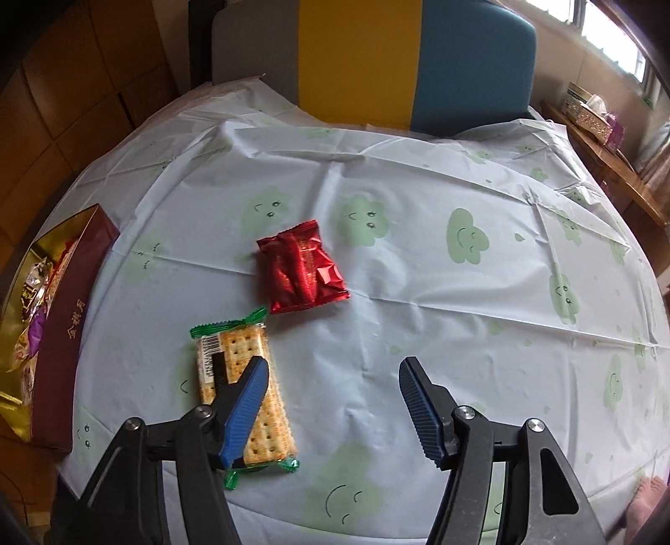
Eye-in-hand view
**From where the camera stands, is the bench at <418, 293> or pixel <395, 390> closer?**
Pixel <395, 390>

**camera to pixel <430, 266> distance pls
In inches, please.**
Approximately 7.8 in

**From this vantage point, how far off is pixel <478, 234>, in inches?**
Approximately 8.4 in

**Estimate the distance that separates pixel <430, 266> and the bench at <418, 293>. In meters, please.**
Approximately 0.029 m

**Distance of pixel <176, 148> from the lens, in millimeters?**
Approximately 319 mm

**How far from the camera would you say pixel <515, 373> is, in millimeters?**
Approximately 151 mm

